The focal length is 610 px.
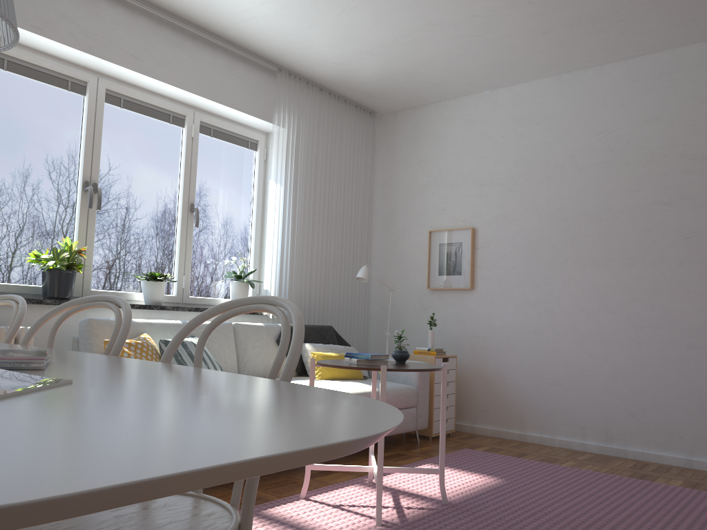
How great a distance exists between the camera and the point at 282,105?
16.1 feet

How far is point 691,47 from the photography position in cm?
428

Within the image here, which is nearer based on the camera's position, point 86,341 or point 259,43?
point 86,341

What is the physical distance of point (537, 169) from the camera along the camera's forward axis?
194 inches

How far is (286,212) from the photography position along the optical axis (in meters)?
4.92

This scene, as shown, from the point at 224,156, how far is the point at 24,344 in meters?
3.37

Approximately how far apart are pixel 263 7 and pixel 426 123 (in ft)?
6.87

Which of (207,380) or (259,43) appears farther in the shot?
(259,43)

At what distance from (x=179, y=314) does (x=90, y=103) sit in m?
1.49

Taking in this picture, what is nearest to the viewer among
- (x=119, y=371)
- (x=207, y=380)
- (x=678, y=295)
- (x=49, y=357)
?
(x=207, y=380)

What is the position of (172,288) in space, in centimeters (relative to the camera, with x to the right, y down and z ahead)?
(-132, 10, 448)

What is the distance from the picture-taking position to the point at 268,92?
4.90 m

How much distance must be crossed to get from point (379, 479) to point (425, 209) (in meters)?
3.31

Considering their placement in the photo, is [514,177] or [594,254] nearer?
[594,254]

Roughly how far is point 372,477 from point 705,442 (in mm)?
2330

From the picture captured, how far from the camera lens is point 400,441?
4594 millimetres

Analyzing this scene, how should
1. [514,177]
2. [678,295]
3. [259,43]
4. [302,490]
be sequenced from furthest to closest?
[514,177], [259,43], [678,295], [302,490]

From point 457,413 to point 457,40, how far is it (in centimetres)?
296

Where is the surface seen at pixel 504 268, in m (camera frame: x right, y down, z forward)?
(1.24, -0.06, 5.03)

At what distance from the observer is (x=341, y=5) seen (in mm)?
3943

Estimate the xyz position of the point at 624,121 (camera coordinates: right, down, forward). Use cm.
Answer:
(200, -114, 453)

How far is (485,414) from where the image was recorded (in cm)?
503

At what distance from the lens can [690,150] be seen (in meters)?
4.23
